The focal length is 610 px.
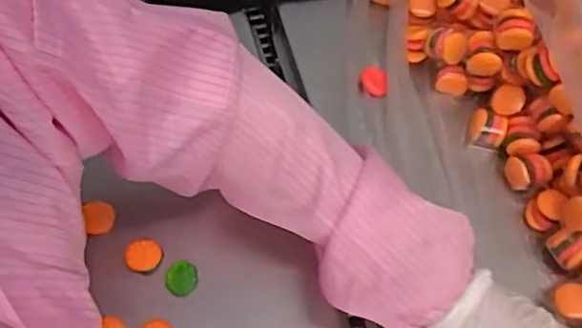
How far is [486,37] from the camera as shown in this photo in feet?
1.77

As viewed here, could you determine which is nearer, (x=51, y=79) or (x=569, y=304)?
(x=51, y=79)

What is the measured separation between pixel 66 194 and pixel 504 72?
38.5cm

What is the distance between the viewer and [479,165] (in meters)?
0.56

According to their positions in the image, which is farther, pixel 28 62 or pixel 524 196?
pixel 524 196

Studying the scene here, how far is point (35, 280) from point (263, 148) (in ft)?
0.52

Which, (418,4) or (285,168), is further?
(418,4)

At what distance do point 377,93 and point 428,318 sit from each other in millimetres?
250

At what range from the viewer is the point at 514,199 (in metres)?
0.55

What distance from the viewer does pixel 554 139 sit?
540mm

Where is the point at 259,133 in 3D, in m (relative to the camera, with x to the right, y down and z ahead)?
(-0.020, -0.020, 0.392)

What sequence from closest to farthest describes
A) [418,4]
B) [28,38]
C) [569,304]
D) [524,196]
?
1. [28,38]
2. [569,304]
3. [524,196]
4. [418,4]

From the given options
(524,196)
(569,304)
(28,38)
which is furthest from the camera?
(524,196)

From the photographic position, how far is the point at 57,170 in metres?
0.33

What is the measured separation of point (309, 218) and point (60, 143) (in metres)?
0.16

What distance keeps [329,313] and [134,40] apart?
275 mm

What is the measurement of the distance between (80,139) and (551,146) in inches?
15.79

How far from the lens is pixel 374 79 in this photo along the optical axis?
0.58 metres

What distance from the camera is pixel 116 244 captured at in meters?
0.51

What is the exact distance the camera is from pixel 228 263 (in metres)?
0.51

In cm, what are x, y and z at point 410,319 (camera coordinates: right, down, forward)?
(7.7, 10.1, 39.5)

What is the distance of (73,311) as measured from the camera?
0.32 metres

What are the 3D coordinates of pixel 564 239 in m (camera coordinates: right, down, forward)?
(0.220, 0.061, 0.492)
